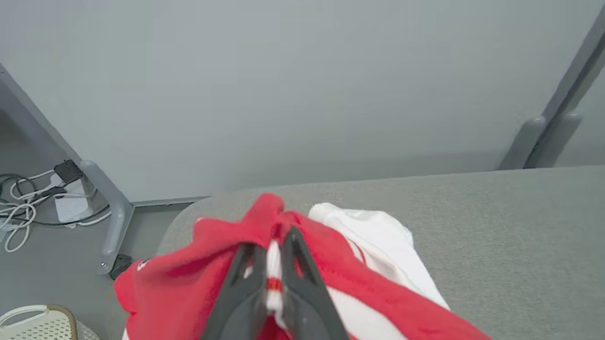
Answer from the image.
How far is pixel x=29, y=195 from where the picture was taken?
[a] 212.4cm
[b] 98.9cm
[b]
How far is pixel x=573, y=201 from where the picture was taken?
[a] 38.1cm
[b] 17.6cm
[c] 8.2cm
[a]
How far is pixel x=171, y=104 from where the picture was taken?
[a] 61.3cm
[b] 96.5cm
[a]
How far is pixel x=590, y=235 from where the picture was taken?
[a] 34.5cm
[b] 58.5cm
[a]
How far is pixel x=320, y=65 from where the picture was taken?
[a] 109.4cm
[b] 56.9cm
[b]
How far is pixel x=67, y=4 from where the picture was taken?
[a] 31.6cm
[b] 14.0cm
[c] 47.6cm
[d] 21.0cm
[c]
